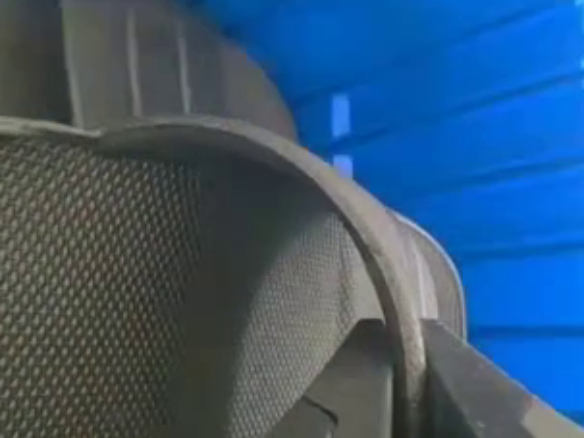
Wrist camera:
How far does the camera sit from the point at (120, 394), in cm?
14.3 cm
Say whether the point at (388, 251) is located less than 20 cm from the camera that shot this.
yes
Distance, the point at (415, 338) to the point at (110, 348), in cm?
8.2 cm
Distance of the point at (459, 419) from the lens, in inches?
2.9 in
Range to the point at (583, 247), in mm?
213 mm
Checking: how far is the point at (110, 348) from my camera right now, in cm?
14.5 cm
